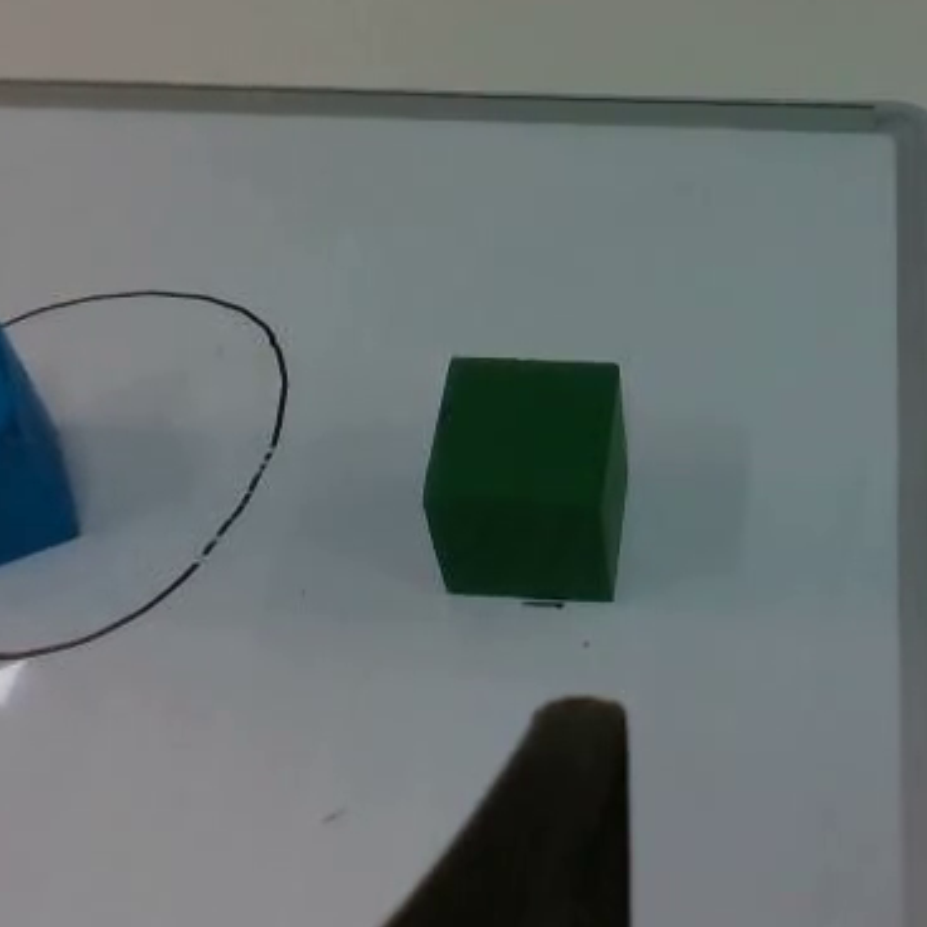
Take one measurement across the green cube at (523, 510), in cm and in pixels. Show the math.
Real size ≈ 6.7 cm
Opposite edges: (520, 599), (530, 362)
Apparent size = √((530 - 520)² + (599 - 362)²) = 237 px
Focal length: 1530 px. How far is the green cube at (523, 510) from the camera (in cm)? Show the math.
Depth = focal length × real size / apparent size = 1530 × 6.7 / 237 = 43.3 cm
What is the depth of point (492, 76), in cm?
59.6
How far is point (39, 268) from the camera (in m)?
0.529
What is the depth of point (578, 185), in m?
0.549
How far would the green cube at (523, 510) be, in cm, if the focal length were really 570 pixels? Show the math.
Depth = focal length × real size / apparent size = 570 × 6.7 / 237 = 16.1 cm
